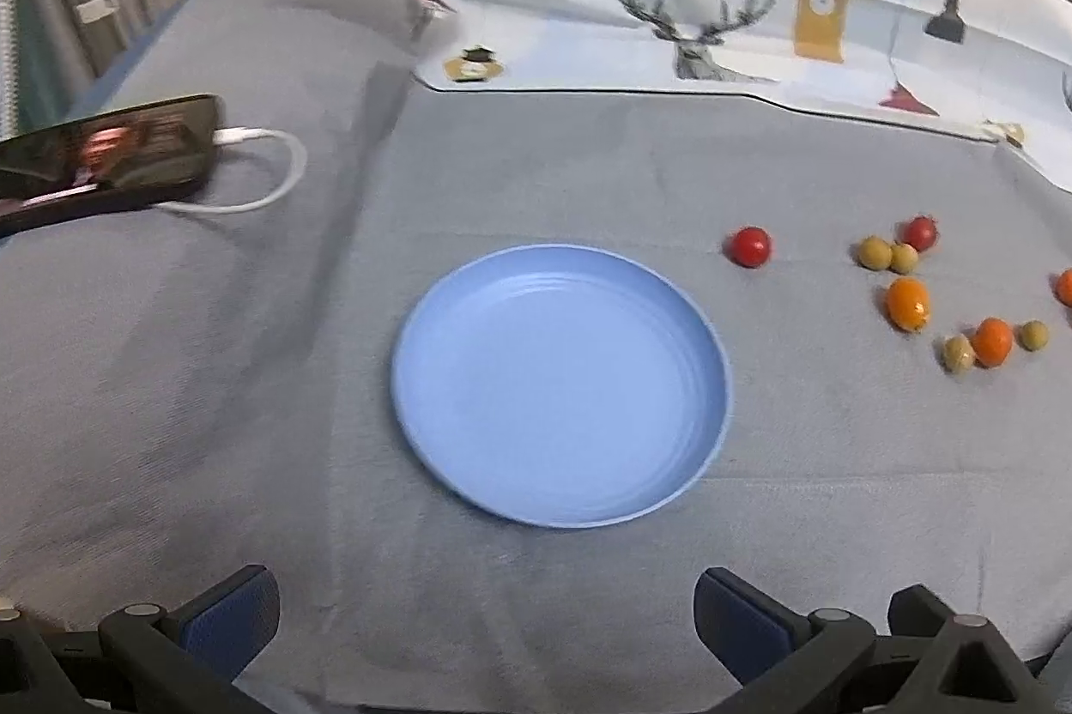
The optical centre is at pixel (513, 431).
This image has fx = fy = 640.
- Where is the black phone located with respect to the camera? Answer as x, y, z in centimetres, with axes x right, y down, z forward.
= (-18.0, -12.7, 25.8)
